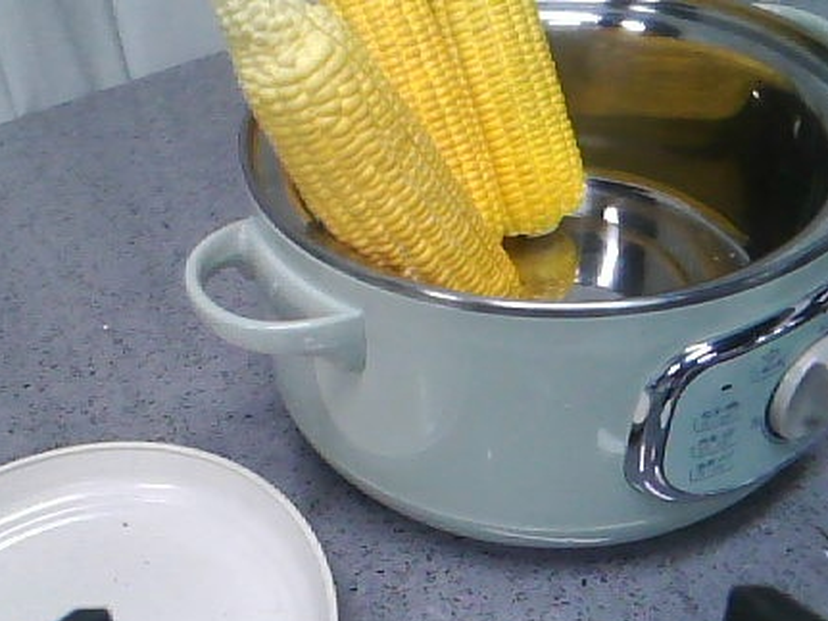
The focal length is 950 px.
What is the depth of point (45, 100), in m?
0.670
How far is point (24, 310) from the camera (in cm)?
51.7
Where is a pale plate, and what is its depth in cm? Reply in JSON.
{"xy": [208, 571], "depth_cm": 37.8}
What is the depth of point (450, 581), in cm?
37.9
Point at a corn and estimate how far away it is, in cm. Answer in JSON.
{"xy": [367, 168], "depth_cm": 30.4}
